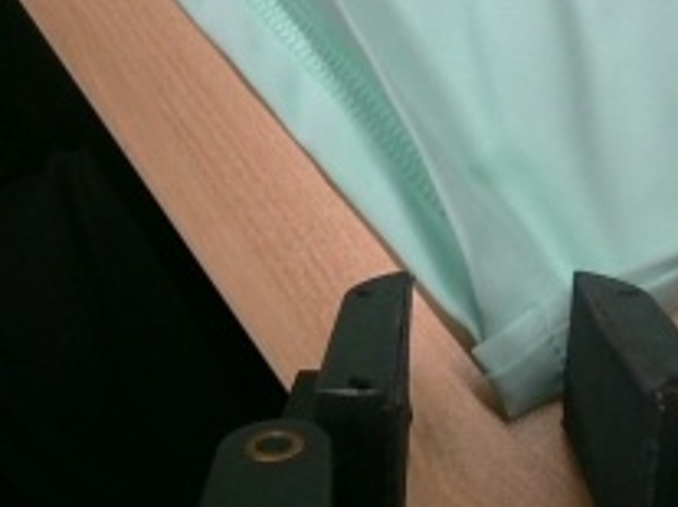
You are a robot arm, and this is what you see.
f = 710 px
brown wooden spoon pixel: not in the image
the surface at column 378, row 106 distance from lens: 134 mm
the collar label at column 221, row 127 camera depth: not visible
